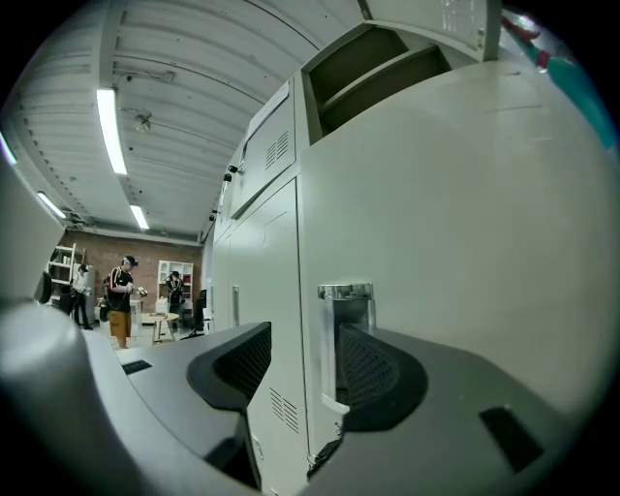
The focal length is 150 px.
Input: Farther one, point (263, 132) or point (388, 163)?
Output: Point (263, 132)
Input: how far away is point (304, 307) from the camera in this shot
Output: Approx. 152 mm
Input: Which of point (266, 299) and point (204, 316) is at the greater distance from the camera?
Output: Point (204, 316)
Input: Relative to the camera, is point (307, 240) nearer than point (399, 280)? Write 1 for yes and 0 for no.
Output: 0
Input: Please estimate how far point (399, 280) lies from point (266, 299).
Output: Approx. 177 mm
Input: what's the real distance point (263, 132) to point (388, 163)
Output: Approx. 367 mm
